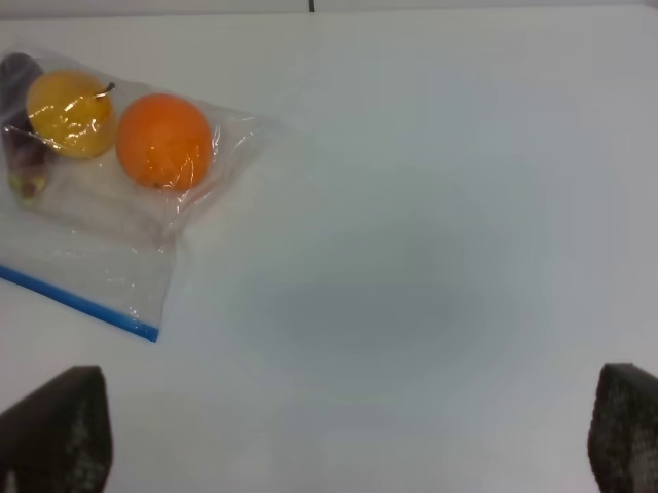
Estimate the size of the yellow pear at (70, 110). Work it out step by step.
Actual size ≈ 7.3 cm
Edge pixels: (67, 69), (74, 157)
Size in pixels = √((74 - 67)² + (157 - 69)²) = 88 px
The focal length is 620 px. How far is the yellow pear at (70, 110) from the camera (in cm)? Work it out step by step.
Depth = focal length × actual size / size in pixels = 620 × 7.3 / 88 = 51.4 cm
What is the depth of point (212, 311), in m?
0.45
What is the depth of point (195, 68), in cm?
60.4
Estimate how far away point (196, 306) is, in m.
0.45
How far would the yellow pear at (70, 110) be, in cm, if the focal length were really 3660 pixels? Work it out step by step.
Depth = focal length × actual size / size in pixels = 3660 × 7.3 / 88 = 303.6 cm
